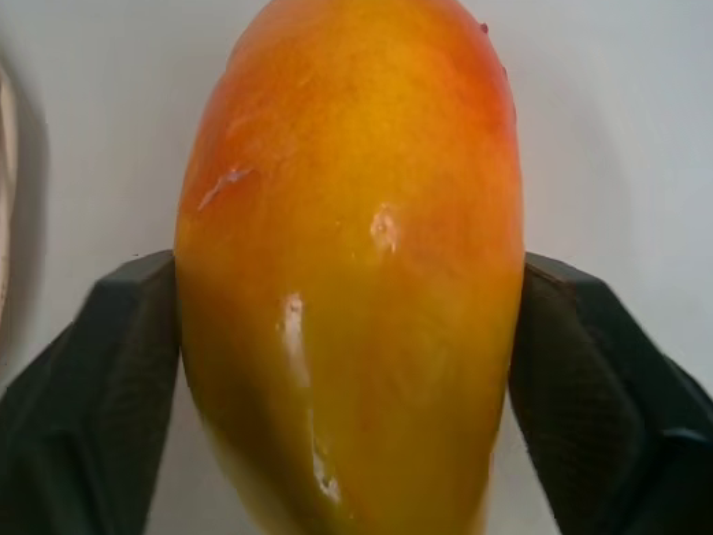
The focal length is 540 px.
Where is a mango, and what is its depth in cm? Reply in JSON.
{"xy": [348, 244], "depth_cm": 6.7}
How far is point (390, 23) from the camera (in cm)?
7.9
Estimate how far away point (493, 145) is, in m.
0.08
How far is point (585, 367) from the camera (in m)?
0.07
